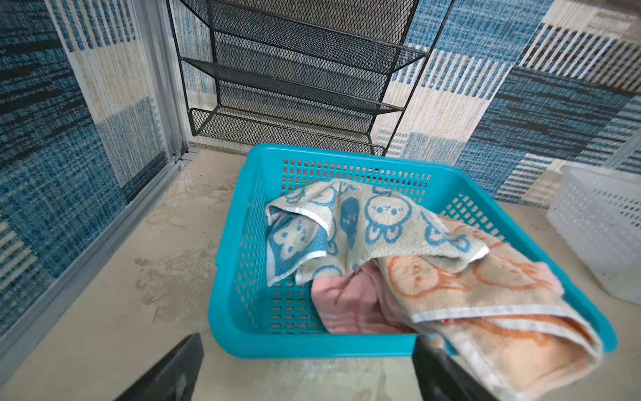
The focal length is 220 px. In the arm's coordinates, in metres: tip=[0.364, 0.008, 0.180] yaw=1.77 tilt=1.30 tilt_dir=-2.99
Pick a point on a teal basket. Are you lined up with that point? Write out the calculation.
Teal basket: pixel (239, 243)
Going straight down, the gripper lands at: (276, 397)
Gap right in the picture: about -0.048 m
Gap up in the picture: about 0.086 m
Picture right, in the arm's axes = (cos(yaw), sin(yaw)) = (cos(1.77), sin(1.77)) = (-0.198, 0.980)
Picture up, in the arm's axes = (-sin(yaw), cos(yaw)) = (-0.980, -0.198)
Move = gap right * picture right + gap up * picture up = -0.048 * (-0.198, 0.980) + 0.086 * (-0.980, -0.198) = (-0.075, -0.064) m
New position = tip + move = (0.364, 0.008) + (-0.075, -0.064) = (0.289, -0.056) m
Length of the move = sqrt((-0.075)^2 + (-0.064)^2) = 0.099 m
Lined up (within 0.02 m)? 0.099 >= 0.02, so no
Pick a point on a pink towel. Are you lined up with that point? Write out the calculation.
Pink towel: pixel (346, 301)
Going straight down, the gripper lands at: (276, 397)
Gap right in the picture: about 0.072 m
Gap up in the picture: about 0.079 m
Picture right, in the arm's axes = (cos(yaw), sin(yaw)) = (cos(1.77), sin(1.77)) = (-0.198, 0.980)
Picture up, in the arm's axes = (-sin(yaw), cos(yaw)) = (-0.980, -0.198)
Move = gap right * picture right + gap up * picture up = 0.072 * (-0.198, 0.980) + 0.079 * (-0.980, -0.198) = (-0.092, 0.055) m
New position = tip + move = (0.364, 0.008) + (-0.092, 0.055) = (0.272, 0.063) m
Length of the move = sqrt((-0.092)^2 + 0.055^2) = 0.107 m
Lined up (within 0.02 m)? 0.107 >= 0.02, so no
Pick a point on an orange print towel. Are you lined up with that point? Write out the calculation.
Orange print towel: pixel (486, 294)
Going straight down, the gripper lands at: (276, 397)
Gap right in the picture: about 0.149 m
Gap up in the picture: about 0.042 m
Picture right, in the arm's axes = (cos(yaw), sin(yaw)) = (cos(1.77), sin(1.77)) = (-0.198, 0.980)
Picture up, in the arm's axes = (-sin(yaw), cos(yaw)) = (-0.980, -0.198)
Move = gap right * picture right + gap up * picture up = 0.149 * (-0.198, 0.980) + 0.042 * (-0.980, -0.198) = (-0.071, 0.138) m
New position = tip + move = (0.364, 0.008) + (-0.071, 0.138) = (0.293, 0.146) m
Length of the move = sqrt((-0.071)^2 + 0.138^2) = 0.155 m
Lined up (within 0.02 m)? 0.155 >= 0.02, so no
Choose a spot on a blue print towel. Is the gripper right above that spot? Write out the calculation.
Blue print towel: pixel (364, 223)
Going straight down, the gripper lands at: (276, 397)
Gap right in the picture: about 0.080 m
Gap up in the picture: about 0.131 m
Picture right, in the arm's axes = (cos(yaw), sin(yaw)) = (cos(1.77), sin(1.77)) = (-0.198, 0.980)
Picture up, in the arm's axes = (-sin(yaw), cos(yaw)) = (-0.980, -0.198)
Move = gap right * picture right + gap up * picture up = 0.080 * (-0.198, 0.980) + 0.131 * (-0.980, -0.198) = (-0.144, 0.052) m
New position = tip + move = (0.364, 0.008) + (-0.144, 0.052) = (0.220, 0.060) m
Length of the move = sqrt((-0.144)^2 + 0.052^2) = 0.153 m
Lined up (within 0.02 m)? 0.153 >= 0.02, so no
